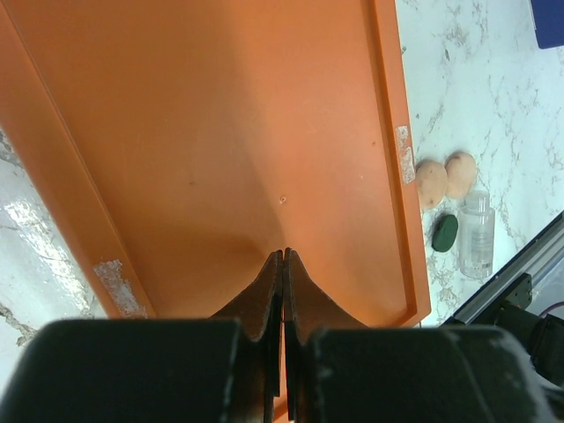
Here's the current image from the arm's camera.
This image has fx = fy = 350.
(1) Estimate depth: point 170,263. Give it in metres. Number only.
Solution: 0.134
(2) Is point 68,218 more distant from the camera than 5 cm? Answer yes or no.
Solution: Yes
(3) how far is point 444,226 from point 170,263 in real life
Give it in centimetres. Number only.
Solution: 39.8
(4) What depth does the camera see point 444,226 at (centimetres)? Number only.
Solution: 44.5
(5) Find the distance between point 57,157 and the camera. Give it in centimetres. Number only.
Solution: 10.5
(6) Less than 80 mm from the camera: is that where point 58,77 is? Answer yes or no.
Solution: No
